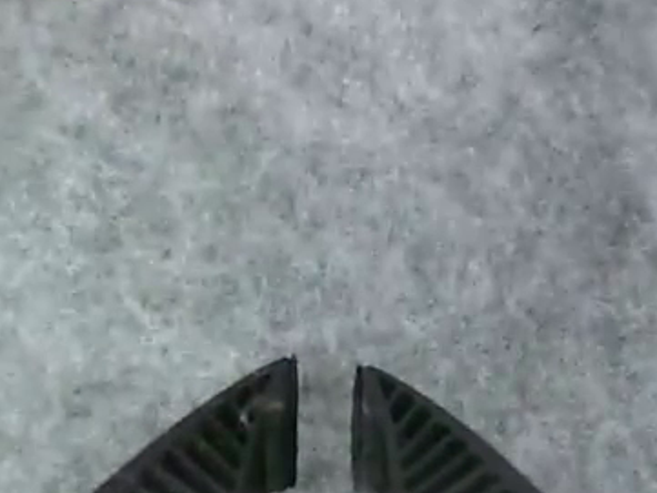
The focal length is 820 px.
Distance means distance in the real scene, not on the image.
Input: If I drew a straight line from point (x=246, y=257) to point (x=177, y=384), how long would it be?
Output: 0.9 in
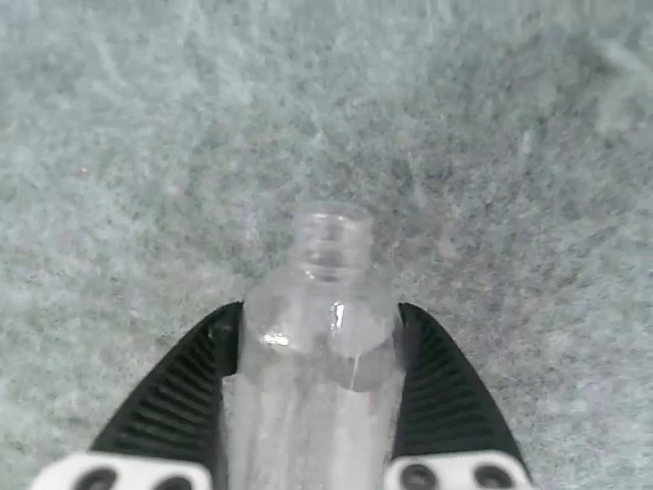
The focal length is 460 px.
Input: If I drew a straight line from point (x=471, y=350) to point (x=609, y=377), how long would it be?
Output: 1.8 in
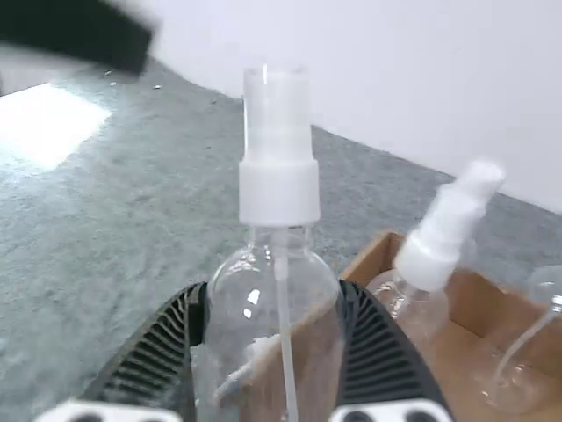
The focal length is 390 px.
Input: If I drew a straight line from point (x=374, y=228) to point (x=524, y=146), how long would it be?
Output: 9.0 in
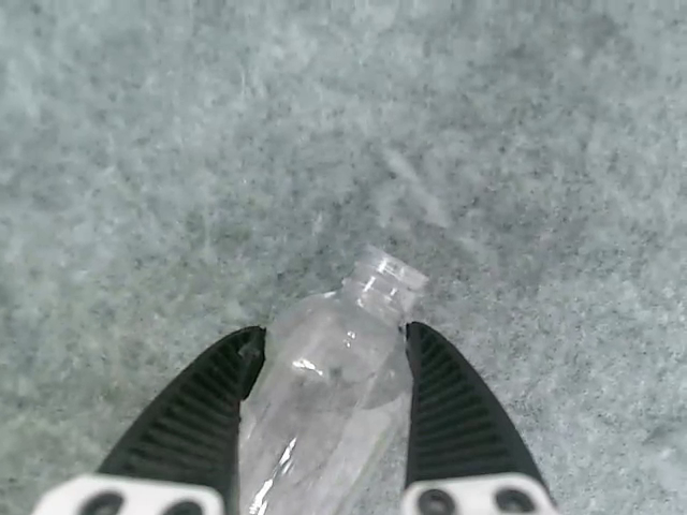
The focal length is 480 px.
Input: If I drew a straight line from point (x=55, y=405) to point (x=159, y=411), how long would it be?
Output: 2.3 in
